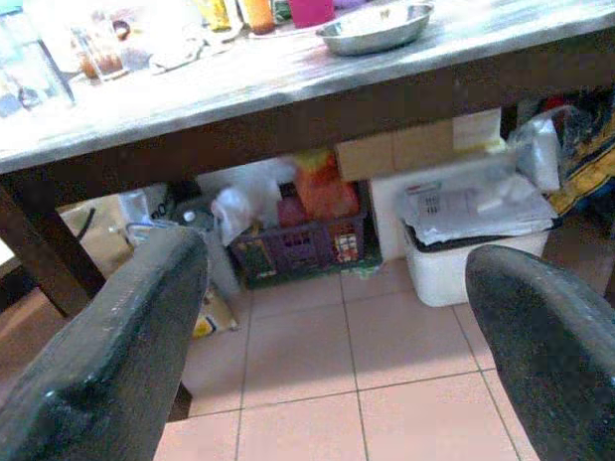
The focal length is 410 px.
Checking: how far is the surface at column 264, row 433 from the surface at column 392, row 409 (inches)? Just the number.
11.4

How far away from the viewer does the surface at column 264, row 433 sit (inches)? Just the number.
35.6

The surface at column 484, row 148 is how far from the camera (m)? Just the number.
1.079

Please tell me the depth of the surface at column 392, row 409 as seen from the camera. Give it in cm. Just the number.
87.8

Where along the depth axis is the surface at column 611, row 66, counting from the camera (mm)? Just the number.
481

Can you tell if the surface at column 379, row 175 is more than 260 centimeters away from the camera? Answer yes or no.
no

